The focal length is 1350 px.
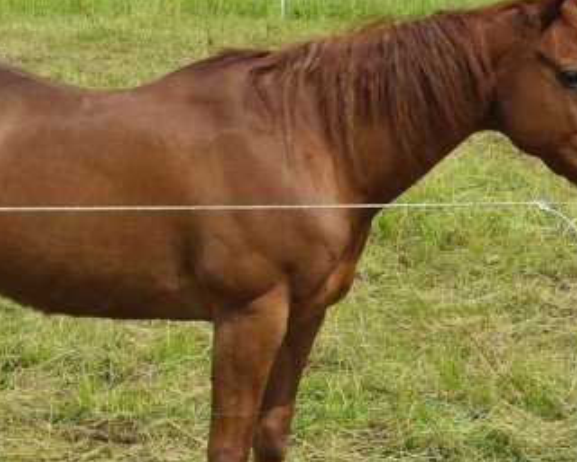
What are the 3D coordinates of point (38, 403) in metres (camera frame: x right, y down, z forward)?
(-1.06, 0.73, 5.74)

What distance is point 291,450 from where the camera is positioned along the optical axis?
5315mm

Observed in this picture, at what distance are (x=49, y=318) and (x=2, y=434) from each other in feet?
3.80

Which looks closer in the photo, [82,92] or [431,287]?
[82,92]

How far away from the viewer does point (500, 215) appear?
7.76 meters

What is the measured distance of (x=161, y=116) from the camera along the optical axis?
4.27m

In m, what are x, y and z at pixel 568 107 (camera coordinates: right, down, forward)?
(0.87, -0.38, 4.18)

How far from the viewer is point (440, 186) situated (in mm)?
8274

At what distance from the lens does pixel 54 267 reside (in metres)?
4.24

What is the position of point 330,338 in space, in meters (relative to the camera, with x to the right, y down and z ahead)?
(0.20, 0.51, 6.38)

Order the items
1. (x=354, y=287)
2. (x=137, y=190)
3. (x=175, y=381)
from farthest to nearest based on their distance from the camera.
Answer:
1. (x=354, y=287)
2. (x=175, y=381)
3. (x=137, y=190)

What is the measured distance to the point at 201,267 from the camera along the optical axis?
4.14m

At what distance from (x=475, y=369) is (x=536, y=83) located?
2.14 metres

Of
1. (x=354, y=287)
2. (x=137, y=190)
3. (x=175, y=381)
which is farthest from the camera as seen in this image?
(x=354, y=287)

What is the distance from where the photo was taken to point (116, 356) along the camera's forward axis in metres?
6.16

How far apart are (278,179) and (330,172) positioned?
0.19 meters

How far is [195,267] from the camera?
13.7 feet

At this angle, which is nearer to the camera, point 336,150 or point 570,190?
point 336,150

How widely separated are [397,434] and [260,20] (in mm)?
8941

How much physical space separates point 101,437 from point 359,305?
1.88m

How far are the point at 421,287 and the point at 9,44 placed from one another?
242 inches

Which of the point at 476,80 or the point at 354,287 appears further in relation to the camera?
the point at 354,287

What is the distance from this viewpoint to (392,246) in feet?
24.8
